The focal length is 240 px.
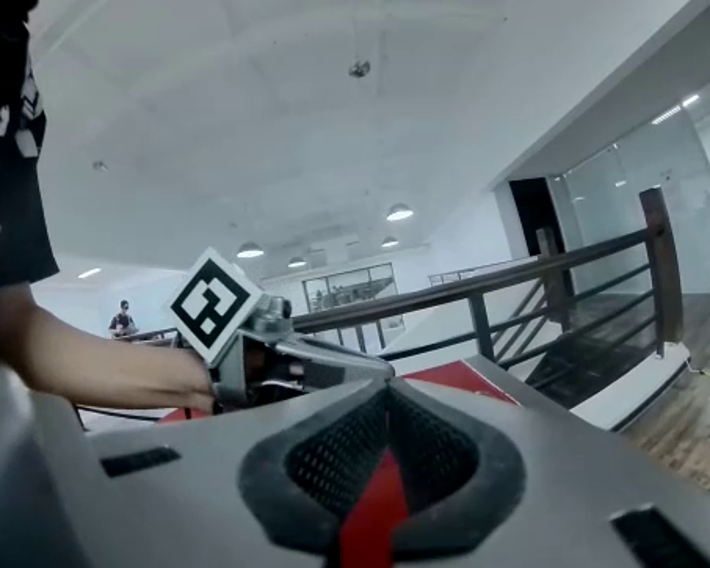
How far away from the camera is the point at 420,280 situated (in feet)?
24.931

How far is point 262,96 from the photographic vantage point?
2560mm

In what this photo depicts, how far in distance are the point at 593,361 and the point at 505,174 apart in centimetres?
279.1

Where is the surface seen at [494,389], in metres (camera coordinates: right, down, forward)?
(0.362, 0.291, 0.542)

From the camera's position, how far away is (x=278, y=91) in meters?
2.536

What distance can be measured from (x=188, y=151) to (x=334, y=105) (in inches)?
97.19

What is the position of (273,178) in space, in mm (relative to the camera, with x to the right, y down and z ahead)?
(-1739, -2164, 4587)

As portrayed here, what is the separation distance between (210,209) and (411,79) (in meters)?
4.970

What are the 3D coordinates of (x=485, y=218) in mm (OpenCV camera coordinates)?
(2451, -1221, 3953)

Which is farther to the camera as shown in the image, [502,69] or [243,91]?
[243,91]

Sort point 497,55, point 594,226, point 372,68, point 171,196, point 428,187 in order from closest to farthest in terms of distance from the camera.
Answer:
point 497,55, point 372,68, point 594,226, point 171,196, point 428,187

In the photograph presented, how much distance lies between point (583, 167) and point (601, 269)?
1.893 m

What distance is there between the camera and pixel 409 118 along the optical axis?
345.6 centimetres

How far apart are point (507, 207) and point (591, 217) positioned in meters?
1.726

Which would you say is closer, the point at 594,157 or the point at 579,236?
the point at 594,157

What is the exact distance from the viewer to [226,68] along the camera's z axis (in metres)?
1.973

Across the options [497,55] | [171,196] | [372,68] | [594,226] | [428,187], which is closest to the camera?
[497,55]

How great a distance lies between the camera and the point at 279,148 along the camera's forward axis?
371.6 cm

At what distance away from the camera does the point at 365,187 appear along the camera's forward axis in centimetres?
565.8

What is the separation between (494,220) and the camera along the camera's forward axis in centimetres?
363.9

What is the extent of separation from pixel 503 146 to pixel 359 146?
8.712ft

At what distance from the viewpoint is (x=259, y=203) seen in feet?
17.600

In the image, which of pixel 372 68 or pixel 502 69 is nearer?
pixel 502 69
